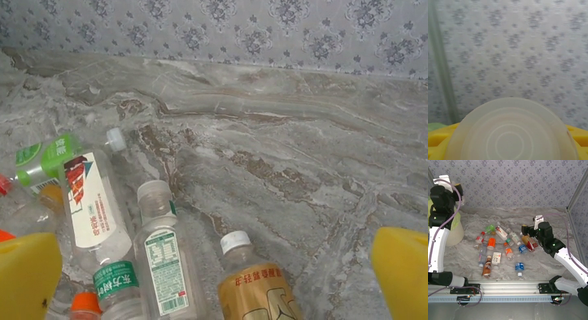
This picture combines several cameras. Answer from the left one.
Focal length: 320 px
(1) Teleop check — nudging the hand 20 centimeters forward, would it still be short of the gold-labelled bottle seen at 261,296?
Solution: no
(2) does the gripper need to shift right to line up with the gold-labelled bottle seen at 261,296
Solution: yes
